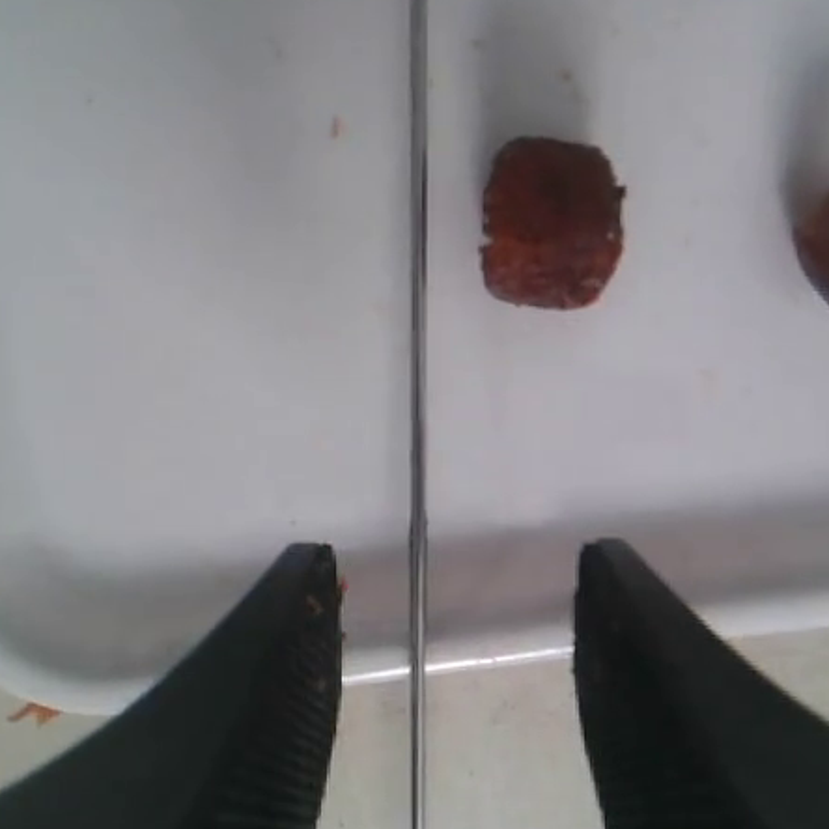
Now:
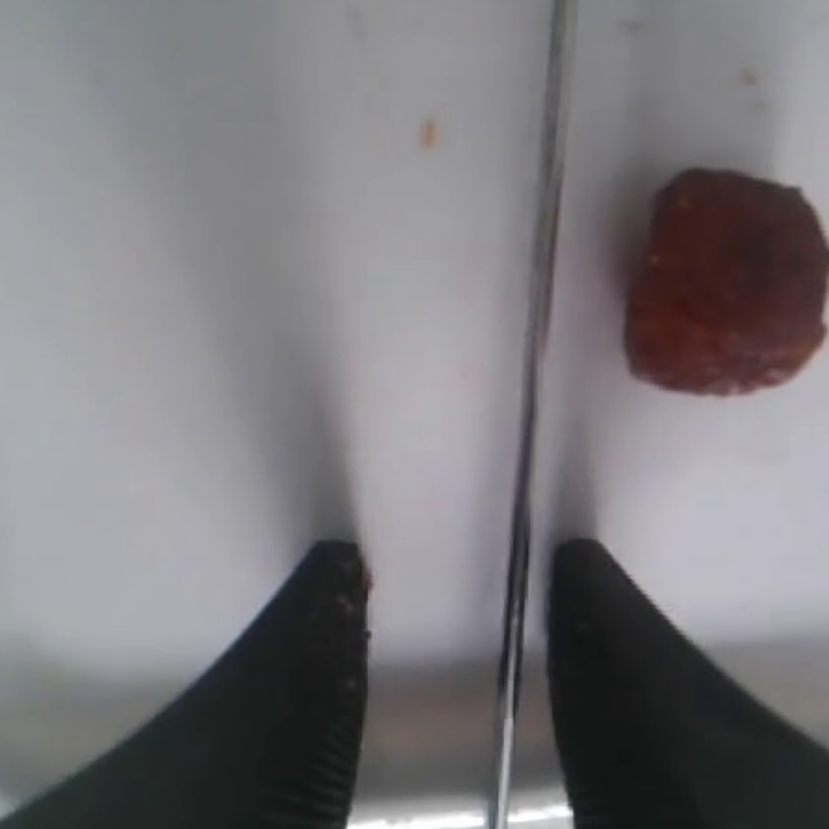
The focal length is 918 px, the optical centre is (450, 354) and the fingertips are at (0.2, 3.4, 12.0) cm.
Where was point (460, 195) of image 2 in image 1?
[359, 171]
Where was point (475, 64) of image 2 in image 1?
[363, 73]
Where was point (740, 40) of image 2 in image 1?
[556, 48]
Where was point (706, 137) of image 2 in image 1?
[537, 121]
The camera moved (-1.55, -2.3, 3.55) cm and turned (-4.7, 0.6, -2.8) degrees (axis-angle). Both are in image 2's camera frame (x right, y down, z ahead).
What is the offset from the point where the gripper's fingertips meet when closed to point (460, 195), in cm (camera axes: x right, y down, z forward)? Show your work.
In image 1: (359, 171)
Lens distortion: small
Without the rotation = (359, 171) rotated by (4.7, -0.6, 2.8) degrees = (358, 86)
Parallax in y = 86 − 195 = -109 px
Pixels from centre = 86 − 354 = -268 px
Depth = (focal length × move down − pixels from centre × move ahead) ÷ parallax = (918 × (-2.3) − (-268) × 3.55) ÷ (-109) = (-2111.4 − (-951.4)) ÷ (-109) = -1160 ÷ (-109) = 10.6 cm
Right of the camera = (x − centre x) × depth ÷ focal length = (460 − 450) × 10.6 ÷ 918 = 0.1 cm
Down from the camera = (y − centre y) × depth ÷ focal length = (195 − 354) × 10.6 ÷ 918 = -1.8 cm
From the fingertips = (right, down, depth) − fingertips = (0.1, -1.8, 10.6) − (0.2, 3.4, 12.0) = (-0.1, -5.2, -1.4) cm
Is that point where the fingertips would close? no
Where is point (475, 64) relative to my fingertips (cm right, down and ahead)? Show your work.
In image 1: (363, 73)
Lens distortion: small
Without the rotation = (363, 73) rotated by (4.7, -0.6, 2.8) degrees = (367, -16)
Parallax in x = 367 − 475 = -108 px
Pixels from centre = 367 − 450 = -83 px
Depth = (focal length × move right − pixels from centre × move ahead) ÷ parallax = (918 × (-1.55) − (-83) × 3.55) ÷ (-108) = (-1422.9 − (-294.65)) ÷ (-108) = -1128.25 ÷ (-108) = 10.4 cm
Right of the camera = (x − centre x) × depth ÷ focal length = (475 − 450) × 10.4 ÷ 918 = 0.3 cm
Down from the camera = (y − centre y) × depth ÷ focal length = (64 − 354) × 10.4 ÷ 918 = -3.3 cm
From the fingertips = (right, down, depth) − fingertips = (0.3, -3.3, 10.4) − (0.2, 3.4, 12.0) = (0.1, -6.7, -1.6) cm
Is that point where the fingertips would close? no
